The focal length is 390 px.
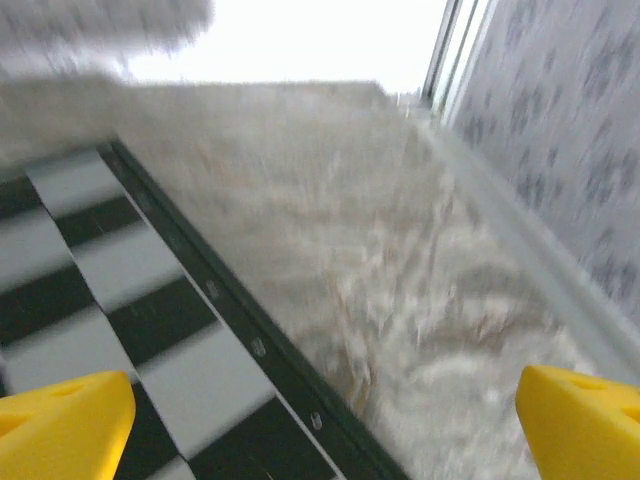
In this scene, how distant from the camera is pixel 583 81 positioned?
0.328 m

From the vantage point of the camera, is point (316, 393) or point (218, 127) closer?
point (316, 393)

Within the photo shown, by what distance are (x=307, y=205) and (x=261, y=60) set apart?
0.753 ft

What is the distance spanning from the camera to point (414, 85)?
19.96 inches

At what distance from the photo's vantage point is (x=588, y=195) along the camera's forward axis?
33.5cm

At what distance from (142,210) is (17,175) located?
0.086m

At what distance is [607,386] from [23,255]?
0.240 metres

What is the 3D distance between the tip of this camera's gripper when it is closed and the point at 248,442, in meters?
0.072

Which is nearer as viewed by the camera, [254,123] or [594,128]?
[594,128]

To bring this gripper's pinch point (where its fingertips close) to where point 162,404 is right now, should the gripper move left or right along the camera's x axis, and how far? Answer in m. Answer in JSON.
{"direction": "left", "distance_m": 0.063}

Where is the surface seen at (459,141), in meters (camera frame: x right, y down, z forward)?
(0.165, -0.119, 0.466)

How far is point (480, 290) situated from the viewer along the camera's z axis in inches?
10.21

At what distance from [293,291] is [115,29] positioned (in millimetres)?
336

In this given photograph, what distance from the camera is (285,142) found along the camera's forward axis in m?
0.364

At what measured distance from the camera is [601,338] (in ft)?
0.924

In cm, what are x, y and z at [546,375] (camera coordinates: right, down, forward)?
(4.9, 2.9, 8.4)

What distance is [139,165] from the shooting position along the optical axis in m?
0.254

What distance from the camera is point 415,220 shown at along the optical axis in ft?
0.994

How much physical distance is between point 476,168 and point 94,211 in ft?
1.211

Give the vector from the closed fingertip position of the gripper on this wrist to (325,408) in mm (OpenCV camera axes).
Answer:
(1, 32, 63)

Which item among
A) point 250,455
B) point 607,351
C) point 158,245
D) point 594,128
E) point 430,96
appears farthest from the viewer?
point 430,96

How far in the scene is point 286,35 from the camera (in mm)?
426

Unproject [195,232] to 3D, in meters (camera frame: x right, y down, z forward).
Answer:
(-0.070, -0.004, 0.216)

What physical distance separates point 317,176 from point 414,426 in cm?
20.8

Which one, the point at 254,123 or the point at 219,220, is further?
the point at 254,123

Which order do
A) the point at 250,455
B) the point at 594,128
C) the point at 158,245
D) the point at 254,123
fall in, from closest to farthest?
the point at 250,455, the point at 158,245, the point at 594,128, the point at 254,123

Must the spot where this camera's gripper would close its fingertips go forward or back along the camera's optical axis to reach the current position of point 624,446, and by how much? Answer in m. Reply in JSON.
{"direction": "back", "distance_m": 0.030}
